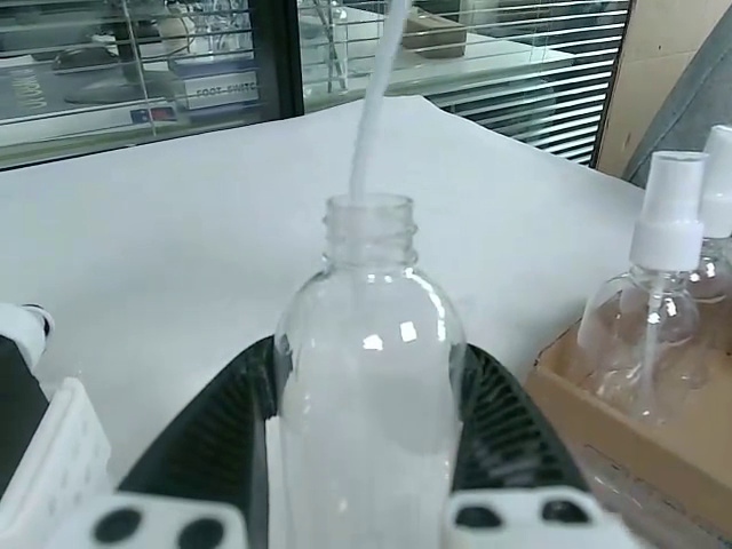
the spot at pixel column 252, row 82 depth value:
78 centimeters.
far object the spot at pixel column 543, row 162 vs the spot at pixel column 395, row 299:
The spot at pixel column 543, row 162.
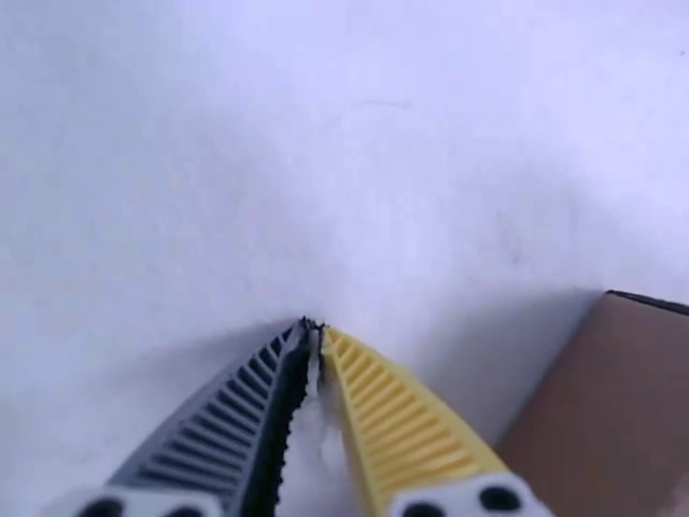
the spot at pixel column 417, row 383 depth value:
11 centimeters.
